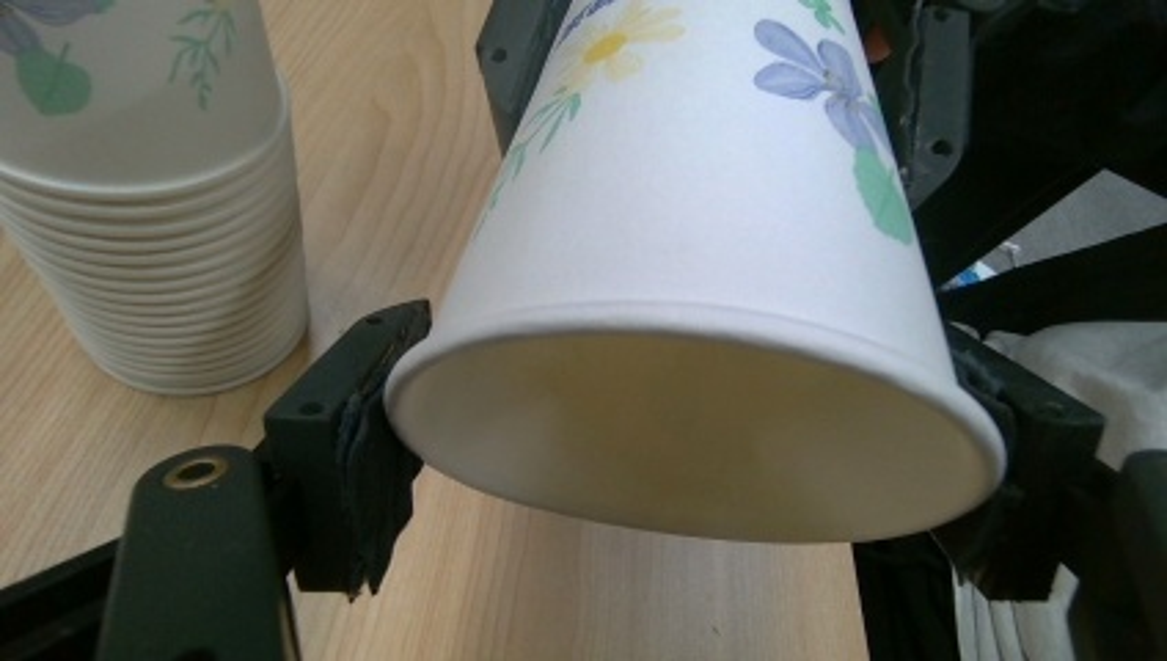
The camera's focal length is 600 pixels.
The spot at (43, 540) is 0.0 inches above the table.
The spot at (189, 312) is 1.8 inches above the table.
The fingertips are 4.7 inches off the table.
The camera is 8.3 inches above the table.
